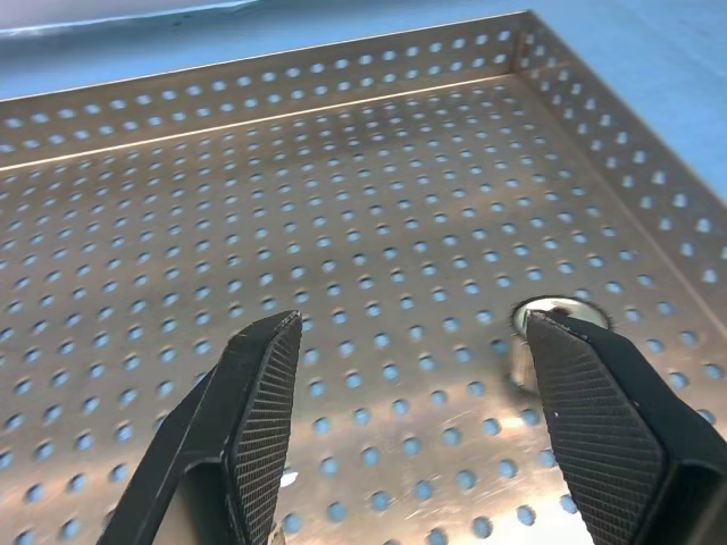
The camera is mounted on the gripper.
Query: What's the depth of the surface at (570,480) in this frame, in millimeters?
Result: Looks like 82 mm.
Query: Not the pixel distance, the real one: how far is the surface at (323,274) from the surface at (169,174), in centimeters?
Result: I get 13.0 cm.
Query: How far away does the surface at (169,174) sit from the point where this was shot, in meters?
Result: Approximately 0.283 m.
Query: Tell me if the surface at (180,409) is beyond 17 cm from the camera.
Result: no
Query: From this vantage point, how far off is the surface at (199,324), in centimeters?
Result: 21.7 cm from the camera.
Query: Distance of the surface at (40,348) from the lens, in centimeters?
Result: The camera is 21.4 cm from the surface at (40,348).
